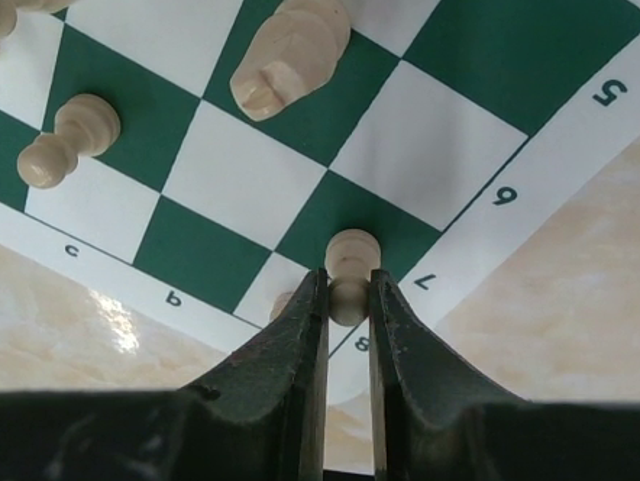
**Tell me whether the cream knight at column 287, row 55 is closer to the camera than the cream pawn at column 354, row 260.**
yes

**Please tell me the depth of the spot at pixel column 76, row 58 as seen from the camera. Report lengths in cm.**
approx. 14.7 centimeters

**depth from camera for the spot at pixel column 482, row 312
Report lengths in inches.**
approx. 6.9 inches

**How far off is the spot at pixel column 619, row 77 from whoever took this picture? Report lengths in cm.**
approx. 11.7 centimeters

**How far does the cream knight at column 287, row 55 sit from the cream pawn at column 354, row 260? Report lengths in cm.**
approx. 7.2 centimeters

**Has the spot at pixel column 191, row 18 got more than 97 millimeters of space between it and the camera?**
yes

